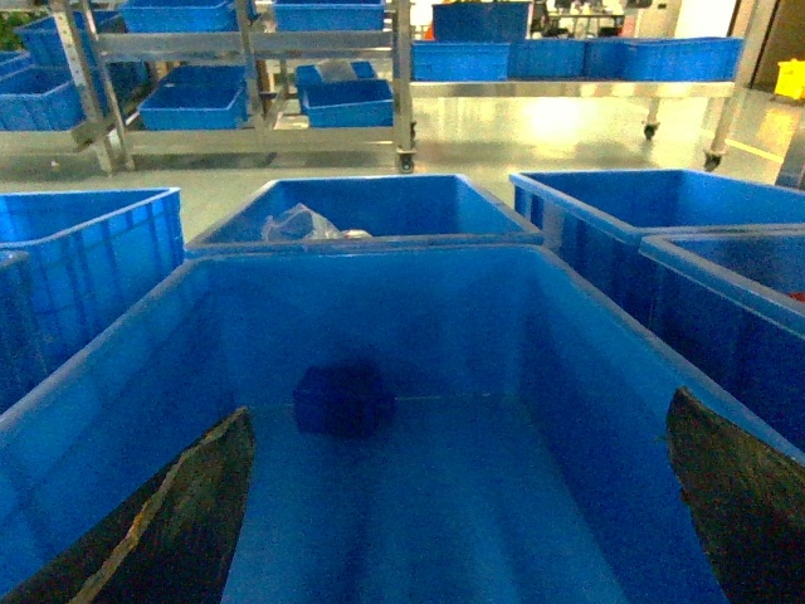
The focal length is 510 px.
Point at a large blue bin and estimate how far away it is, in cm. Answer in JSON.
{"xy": [450, 213], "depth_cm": 92.5}
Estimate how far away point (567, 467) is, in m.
0.40
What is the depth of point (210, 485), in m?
0.08
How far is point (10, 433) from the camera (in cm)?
20.9
